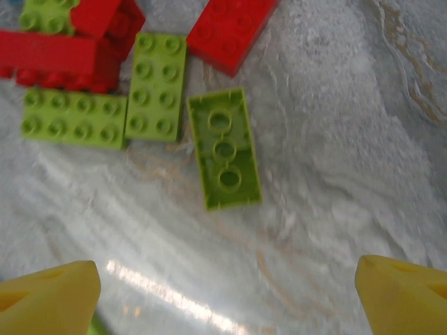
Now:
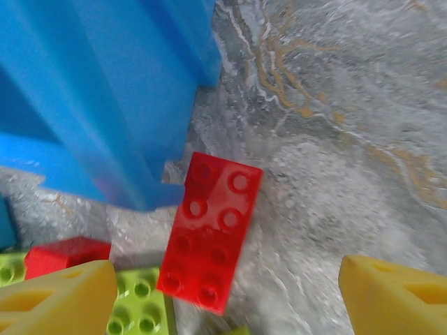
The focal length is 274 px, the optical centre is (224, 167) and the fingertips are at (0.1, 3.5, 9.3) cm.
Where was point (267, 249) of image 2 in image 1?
[271, 50]
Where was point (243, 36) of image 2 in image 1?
out of view
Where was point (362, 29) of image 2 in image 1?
out of view
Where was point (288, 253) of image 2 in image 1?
[285, 56]
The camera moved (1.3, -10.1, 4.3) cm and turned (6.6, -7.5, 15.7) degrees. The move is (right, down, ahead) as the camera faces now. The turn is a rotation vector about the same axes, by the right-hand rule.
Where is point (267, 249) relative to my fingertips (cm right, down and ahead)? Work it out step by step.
In image 1: (271, 50)
Lens distortion: small
With the camera's turn undone = (271, 50) rotated by (-6.6, 7.5, -15.7) degrees = (277, 70)
Parallax in y = 70 − 249 = -179 px
Pixels from centre = 70 − 167 = -97 px
Depth = (focal length × move down − pixels from centre × move ahead) / parallax = (274 × (-10.1) − (-97) × 4.3) / (-179) = (-2767.4 − (-417.1)) / (-179) = -2350.3 / (-179) = 13.1 cm
Right of the camera = (x − centre x) × depth / focal length = (267 − 224) × 13.1 / 274 = 2.1 cm
Down from the camera = (y − centre y) × depth / focal length = (249 − 167) × 13.1 / 274 = 3.9 cm
From the fingertips = (right, down, depth) − fingertips = (2.1, 3.9, 13.1) − (0.1, 3.5, 9.3) = (2.0, 0.4, 3.8) cm
Would the fingertips close on that exact spot? no
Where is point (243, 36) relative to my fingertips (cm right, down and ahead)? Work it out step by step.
In image 1: out of view, so can't triangulate
Depth by eye ≈ 14.0 cm
Right of the camera = (x − centre x) × depth / focal length = (243 − 224) × 14.0 / 274 = 1.0 cm
Down from the camera = (y − centre y) × depth / focal length = (36 − 167) × 14.0 / 274 = -6.7 cm
From the fingertips = (right, down, depth) − fingertips = (1.0, -6.7, 14.0) − (0.1, 3.5, 9.3) = (0.9, -10.2, 4.7) cm
Would the fingertips close on that exact spot? no
